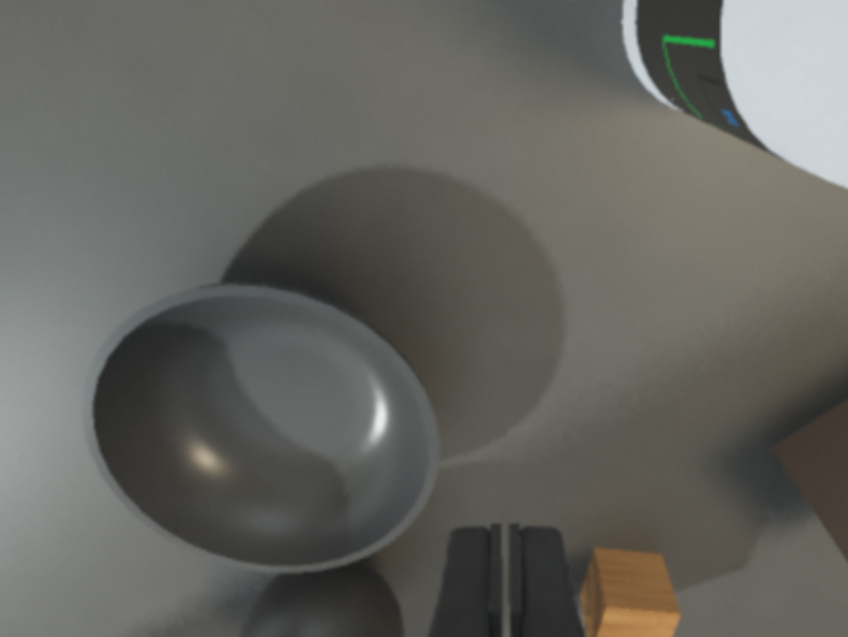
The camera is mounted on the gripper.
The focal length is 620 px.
- Determine whether point x=97, y=483 is positioned to the right of the gripper in the frame.
- nope
- Is the cube at x=628, y=607 further left than the gripper is?
- nope
- Work out how far left or right the bowl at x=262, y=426 is from the claw.
- 8.1 cm left, roughly.
- To grab point x=247, y=398, do I steer left or right?
- Left for point x=247, y=398.
- How much reach is still needed along the approach axis to get level with the cube at x=628, y=607?
- About 8.0 cm, forward only.
